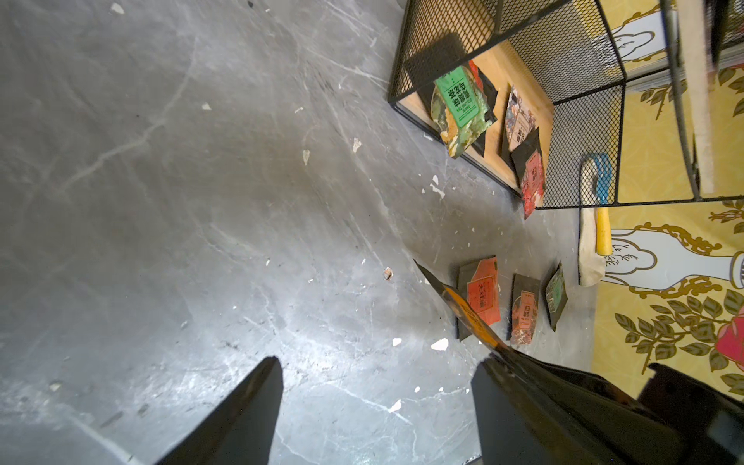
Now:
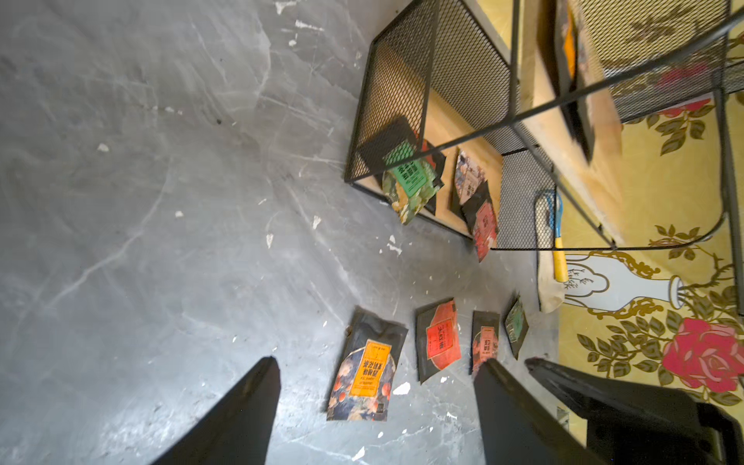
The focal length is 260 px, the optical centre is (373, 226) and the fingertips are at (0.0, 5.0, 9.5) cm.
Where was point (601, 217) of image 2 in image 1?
[701, 148]
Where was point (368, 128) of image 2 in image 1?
[417, 40]
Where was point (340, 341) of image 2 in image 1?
[378, 283]
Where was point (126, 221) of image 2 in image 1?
[146, 104]
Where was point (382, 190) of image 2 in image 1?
[430, 117]
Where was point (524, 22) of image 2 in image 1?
out of view
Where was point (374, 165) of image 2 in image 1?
[423, 83]
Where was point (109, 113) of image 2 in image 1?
out of view
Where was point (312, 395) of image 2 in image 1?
[349, 337]
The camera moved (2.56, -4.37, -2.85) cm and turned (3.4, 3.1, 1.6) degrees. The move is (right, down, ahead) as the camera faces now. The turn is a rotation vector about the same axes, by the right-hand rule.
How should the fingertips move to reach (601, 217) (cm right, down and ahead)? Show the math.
In image 1: (701, 148)
Lens distortion: small
Corrected for the turn = (701, 148) rotated by (-3.4, -3.1, -1.6) degrees = (660, 161)
Shift in x = 660 - 601 = 59 px
Pixels from centre = 660 - 373 = 287 px
Depth = (focal length * move right - pixels from centre * move ahead) / shift = (260 * 2.56 - 287 * (-2.85)) / 59 = (665.6 - (-817.95)) / 59 = 1483.55 / 59 = 25.1 cm
Right of the camera ~ 22.1 cm
Down from the camera ~ -0.7 cm
Offset = (right, down, depth) - fingertips = (22.1, -0.7, 25.1) - (0.0, 5.0, 9.5) = (22.1, -5.7, 15.6) cm
Between the fingers? no
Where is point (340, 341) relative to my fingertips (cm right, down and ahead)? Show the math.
In image 1: (378, 283)
Lens distortion: small, but non-square pixels can throw off triangulation
Depth ~ 24.4 cm
Right of the camera ~ -3.1 cm
Down from the camera ~ 10.2 cm
Offset = (right, down, depth) - fingertips = (-3.1, 10.2, 24.4) - (0.0, 5.0, 9.5) = (-3.1, 5.2, 14.9) cm
Between the fingers? no
